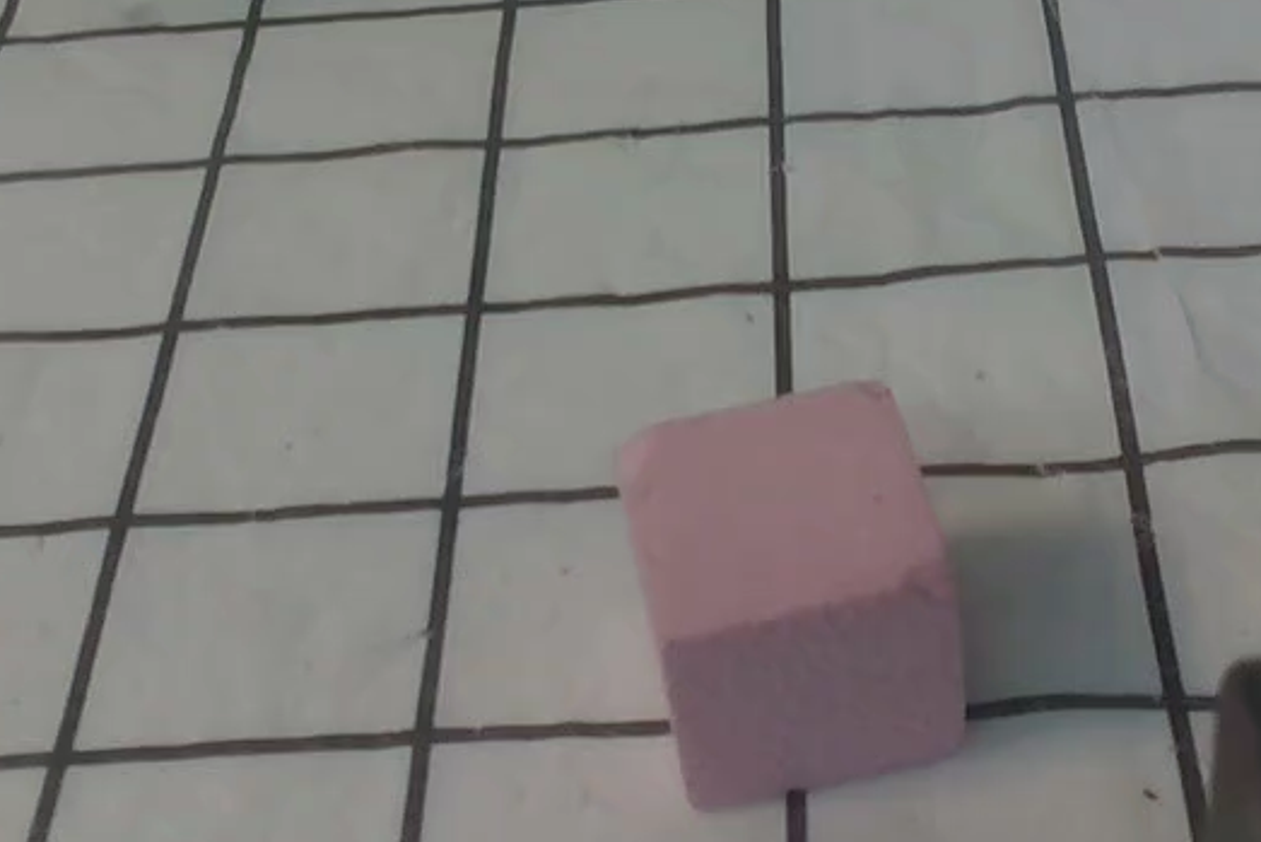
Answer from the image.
The span of the pink cube at column 799, row 592 from edge to edge is 35 mm.
The depth of the pink cube at column 799, row 592 is 248 mm.
